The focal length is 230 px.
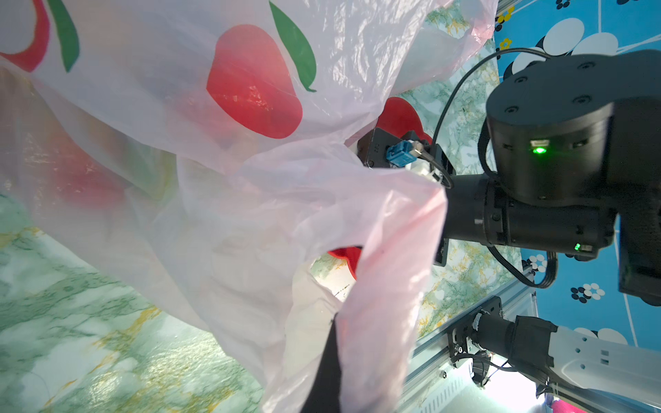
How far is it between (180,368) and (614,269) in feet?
2.852

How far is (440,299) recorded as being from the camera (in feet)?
1.471

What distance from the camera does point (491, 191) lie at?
7.25 inches

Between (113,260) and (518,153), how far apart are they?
312 millimetres

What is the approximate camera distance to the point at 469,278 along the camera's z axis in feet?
1.665

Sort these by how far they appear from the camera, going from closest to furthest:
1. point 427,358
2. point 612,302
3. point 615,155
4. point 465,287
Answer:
1. point 615,155
2. point 427,358
3. point 465,287
4. point 612,302

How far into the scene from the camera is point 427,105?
0.472 m

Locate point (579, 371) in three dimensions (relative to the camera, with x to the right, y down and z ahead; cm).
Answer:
(33.6, 23.6, 32.7)

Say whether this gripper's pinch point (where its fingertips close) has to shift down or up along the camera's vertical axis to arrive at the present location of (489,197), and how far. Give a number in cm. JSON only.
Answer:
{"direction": "up", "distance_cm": 4.8}

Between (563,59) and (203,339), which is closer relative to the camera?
(563,59)

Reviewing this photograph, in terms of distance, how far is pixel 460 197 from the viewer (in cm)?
19.6

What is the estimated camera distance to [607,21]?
53.4 centimetres

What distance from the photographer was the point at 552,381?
0.358m

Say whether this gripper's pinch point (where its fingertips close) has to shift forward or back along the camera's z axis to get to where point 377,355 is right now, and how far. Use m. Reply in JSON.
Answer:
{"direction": "back", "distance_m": 0.028}

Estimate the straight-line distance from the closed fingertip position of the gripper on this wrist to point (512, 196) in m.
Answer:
0.145

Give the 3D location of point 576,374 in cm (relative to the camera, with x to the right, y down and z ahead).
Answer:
(33.3, 24.2, 32.8)

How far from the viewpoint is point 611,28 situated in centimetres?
52.9

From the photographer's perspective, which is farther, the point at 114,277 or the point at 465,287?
the point at 465,287

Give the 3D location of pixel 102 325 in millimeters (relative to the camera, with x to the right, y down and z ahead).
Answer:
(-203, 104, 197)

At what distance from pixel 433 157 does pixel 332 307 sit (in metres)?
0.180

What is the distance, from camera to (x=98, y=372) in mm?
194

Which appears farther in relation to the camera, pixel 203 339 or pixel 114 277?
pixel 203 339

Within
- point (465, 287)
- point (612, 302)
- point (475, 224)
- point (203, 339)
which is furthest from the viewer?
point (612, 302)

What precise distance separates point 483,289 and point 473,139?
13.12 inches

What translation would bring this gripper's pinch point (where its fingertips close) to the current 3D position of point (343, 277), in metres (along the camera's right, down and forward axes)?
(0.003, 0.061, 0.236)

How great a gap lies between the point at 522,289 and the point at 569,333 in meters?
0.307

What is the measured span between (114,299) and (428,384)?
1.539ft
